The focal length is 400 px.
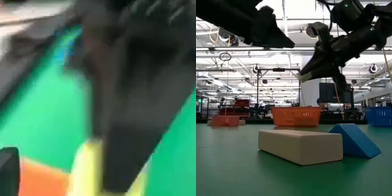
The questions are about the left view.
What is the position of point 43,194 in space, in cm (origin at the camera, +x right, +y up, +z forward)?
(-4.7, -8.3, 34.1)

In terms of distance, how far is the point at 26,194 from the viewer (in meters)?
0.365

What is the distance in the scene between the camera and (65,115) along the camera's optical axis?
479 mm

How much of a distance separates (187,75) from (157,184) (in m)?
0.197

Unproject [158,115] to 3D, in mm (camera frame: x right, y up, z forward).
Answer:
(27, -8, 176)

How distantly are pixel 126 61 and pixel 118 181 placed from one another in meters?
0.053

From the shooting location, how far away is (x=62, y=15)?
0.668 m

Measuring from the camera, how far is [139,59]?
0.561ft

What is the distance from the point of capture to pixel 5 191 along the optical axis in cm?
9.3

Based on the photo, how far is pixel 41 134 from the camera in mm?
467

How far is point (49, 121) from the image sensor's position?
479mm

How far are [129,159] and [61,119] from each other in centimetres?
30.5

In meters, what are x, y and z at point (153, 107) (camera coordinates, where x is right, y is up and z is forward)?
(0.025, -0.004, 0.175)

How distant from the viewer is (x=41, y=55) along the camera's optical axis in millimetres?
606

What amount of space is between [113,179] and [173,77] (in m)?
0.052

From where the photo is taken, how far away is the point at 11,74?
1.906 feet

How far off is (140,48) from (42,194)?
0.212 metres
